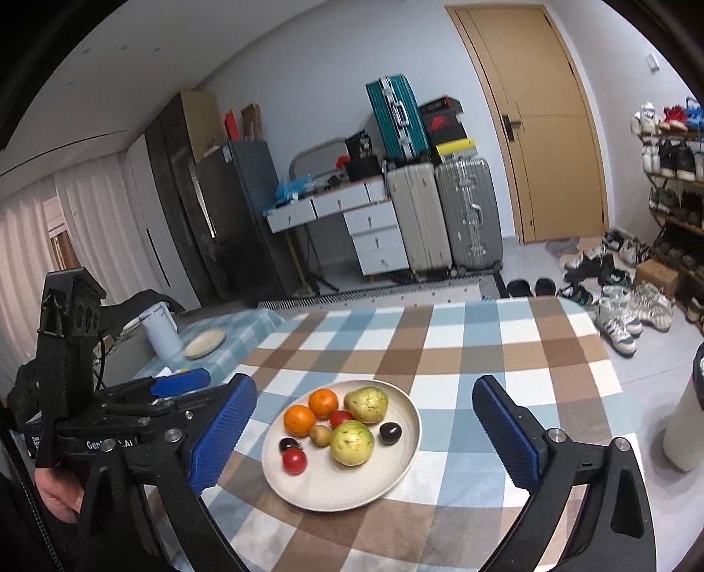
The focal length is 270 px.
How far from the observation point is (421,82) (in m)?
1.579

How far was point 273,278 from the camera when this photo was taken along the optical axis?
2232 millimetres

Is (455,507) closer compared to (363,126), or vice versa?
(455,507)

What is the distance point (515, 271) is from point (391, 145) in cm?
117.3

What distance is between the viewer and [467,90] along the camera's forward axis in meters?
1.515

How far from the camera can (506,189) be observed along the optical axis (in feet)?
6.028

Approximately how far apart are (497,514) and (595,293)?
4.509 ft

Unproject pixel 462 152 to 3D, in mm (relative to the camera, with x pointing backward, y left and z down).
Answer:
(-1489, -642, -996)

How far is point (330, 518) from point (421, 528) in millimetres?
95

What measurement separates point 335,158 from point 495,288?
64.78 inches

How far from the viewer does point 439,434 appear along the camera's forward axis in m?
0.283

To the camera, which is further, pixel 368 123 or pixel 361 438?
pixel 368 123

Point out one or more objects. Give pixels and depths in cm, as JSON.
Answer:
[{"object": "white jug", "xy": [161, 331], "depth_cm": 93.8}, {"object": "cream plate", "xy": [387, 484], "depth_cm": 23.2}, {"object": "small cream dish", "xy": [204, 343], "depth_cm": 91.8}]

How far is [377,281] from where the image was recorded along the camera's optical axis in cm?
207.7

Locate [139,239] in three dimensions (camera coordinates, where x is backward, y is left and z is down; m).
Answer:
(-2.606, 3.018, -0.875)

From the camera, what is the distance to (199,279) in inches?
106.03

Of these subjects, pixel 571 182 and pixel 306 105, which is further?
pixel 306 105

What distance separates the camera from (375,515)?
0.208m
